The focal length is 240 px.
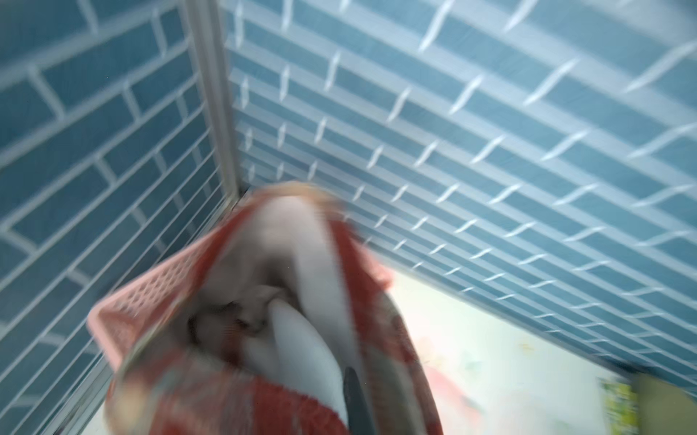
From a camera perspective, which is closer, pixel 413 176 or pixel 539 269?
pixel 413 176

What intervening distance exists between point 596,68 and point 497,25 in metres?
0.093

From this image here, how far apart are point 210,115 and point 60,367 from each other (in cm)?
38.0

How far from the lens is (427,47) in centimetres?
24.1

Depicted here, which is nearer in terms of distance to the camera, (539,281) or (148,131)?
(148,131)

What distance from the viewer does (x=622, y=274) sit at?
14.43 inches

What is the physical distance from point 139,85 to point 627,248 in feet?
2.112

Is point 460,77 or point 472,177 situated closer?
point 460,77

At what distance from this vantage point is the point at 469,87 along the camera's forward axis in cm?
25.4

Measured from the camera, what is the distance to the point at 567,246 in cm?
36.2

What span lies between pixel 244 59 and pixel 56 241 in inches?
11.20

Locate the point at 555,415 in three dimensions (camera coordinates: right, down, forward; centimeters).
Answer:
(39.8, 31.2, 45.0)

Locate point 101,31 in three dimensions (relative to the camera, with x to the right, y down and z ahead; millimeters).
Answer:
(-222, -178, 228)

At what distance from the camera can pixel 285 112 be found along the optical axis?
1.169 feet

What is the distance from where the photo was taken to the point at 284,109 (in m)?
0.352

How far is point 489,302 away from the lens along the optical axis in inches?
20.82

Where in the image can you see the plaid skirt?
(264,399)

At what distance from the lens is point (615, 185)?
10.85 inches
